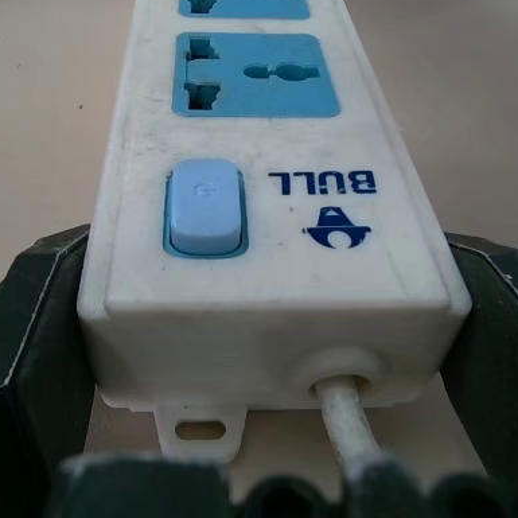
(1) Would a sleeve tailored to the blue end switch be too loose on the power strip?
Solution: No.
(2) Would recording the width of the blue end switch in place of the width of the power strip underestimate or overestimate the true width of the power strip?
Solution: Underestimate.
